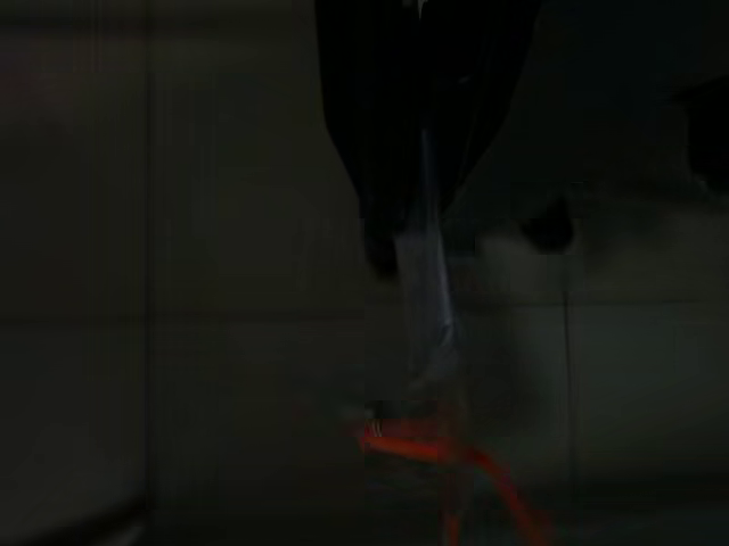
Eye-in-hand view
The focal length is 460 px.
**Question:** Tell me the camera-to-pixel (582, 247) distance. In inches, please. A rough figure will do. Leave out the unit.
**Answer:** 24

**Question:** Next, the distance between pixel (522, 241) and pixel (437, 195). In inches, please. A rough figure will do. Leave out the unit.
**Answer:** 22

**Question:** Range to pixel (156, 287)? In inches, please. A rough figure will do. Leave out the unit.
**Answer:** 23

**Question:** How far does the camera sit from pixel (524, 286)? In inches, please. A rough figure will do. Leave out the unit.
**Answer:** 24

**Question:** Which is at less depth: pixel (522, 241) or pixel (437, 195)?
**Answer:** pixel (437, 195)

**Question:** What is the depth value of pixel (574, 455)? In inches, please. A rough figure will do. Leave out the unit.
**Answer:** 23

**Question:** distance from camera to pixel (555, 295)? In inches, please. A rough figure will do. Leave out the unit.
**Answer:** 24

